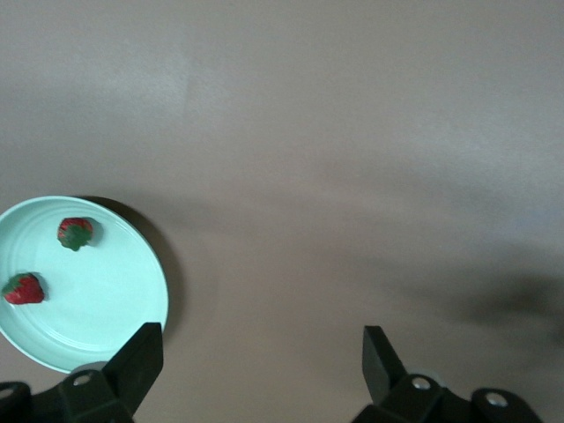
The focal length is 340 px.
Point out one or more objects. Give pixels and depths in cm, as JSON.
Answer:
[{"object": "plate", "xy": [114, 308], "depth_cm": 37.0}]

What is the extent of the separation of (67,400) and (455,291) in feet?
1.13

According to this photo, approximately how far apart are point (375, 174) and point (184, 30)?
219 millimetres

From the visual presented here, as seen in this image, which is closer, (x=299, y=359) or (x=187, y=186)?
(x=187, y=186)

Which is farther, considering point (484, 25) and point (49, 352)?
point (49, 352)

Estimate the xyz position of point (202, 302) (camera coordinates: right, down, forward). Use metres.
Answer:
(-0.089, 0.094, 0.367)

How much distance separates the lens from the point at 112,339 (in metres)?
0.38

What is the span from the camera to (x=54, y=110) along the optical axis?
1.079 feet

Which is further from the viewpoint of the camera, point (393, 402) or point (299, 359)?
point (299, 359)

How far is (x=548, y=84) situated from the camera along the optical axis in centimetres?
29.8

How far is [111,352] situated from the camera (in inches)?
14.77

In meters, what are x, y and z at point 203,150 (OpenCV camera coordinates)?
(-0.079, -0.063, 0.329)

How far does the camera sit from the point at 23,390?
100mm

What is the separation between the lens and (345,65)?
11.98 inches

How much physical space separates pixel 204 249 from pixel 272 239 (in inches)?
2.82

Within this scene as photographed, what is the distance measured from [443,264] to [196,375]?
0.976 feet

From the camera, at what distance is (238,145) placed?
32.7 cm

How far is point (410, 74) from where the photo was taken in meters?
0.30
